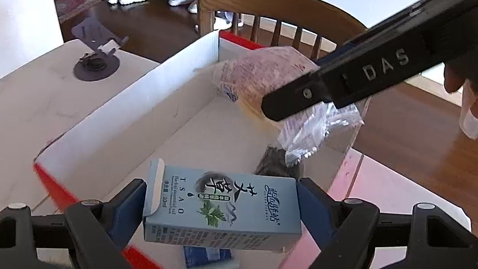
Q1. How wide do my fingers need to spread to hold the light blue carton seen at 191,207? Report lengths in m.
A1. about 0.032 metres

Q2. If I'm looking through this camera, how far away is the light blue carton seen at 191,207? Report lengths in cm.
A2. about 12.8 centimetres

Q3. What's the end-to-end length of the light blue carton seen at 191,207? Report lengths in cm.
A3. about 6.2 centimetres

